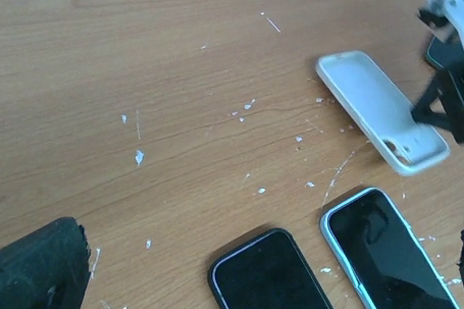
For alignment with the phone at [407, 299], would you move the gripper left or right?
That's right.
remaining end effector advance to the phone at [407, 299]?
Approx. 16.0 cm.
